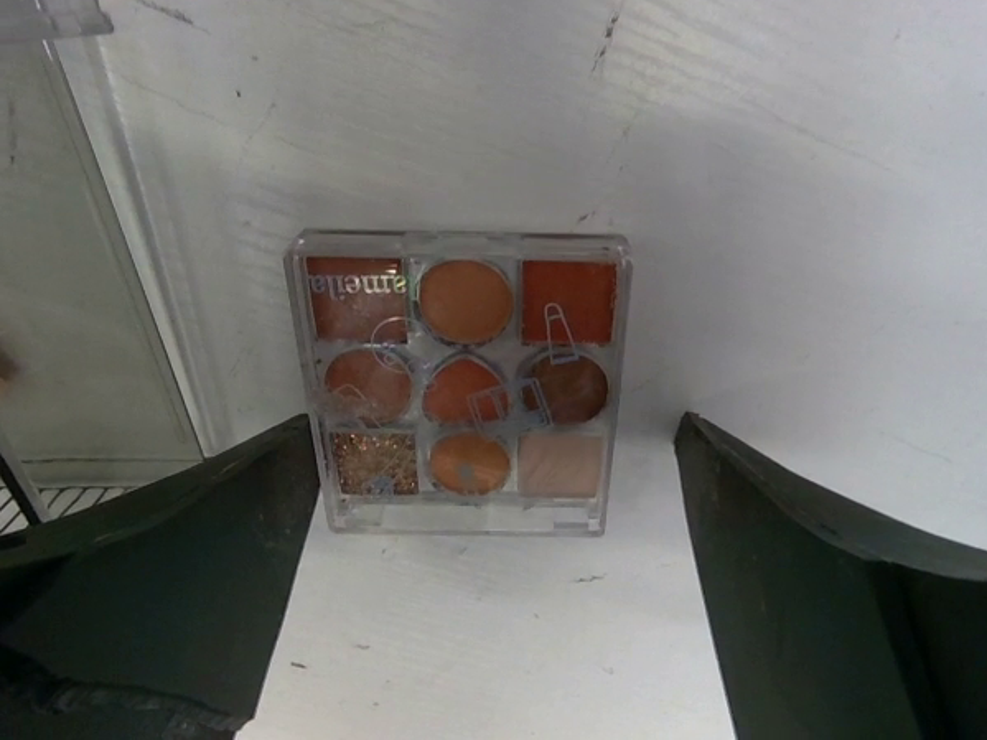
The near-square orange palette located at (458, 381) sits 20 millimeters from the gripper's fingertips.
